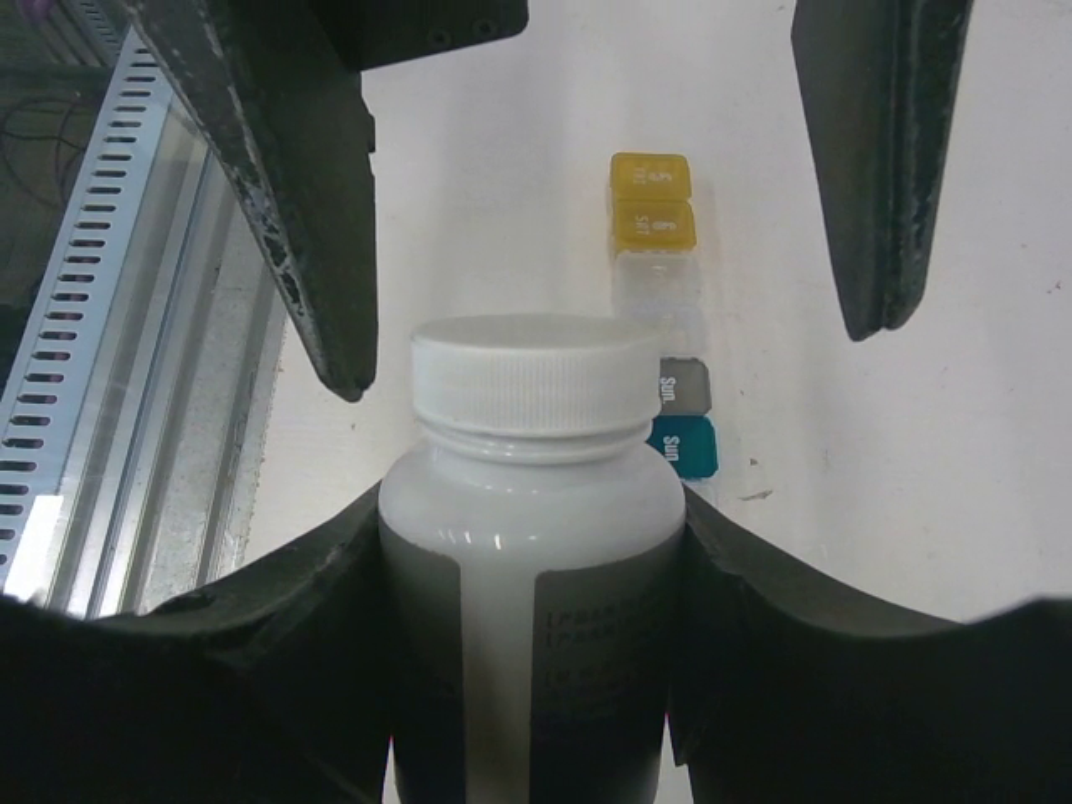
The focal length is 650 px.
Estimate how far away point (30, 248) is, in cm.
34.1
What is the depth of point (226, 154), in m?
0.097
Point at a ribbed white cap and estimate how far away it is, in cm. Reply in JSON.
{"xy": [499, 376], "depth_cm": 8.4}
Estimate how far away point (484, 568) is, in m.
0.087
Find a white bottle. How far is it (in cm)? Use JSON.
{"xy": [533, 515], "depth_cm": 8.7}
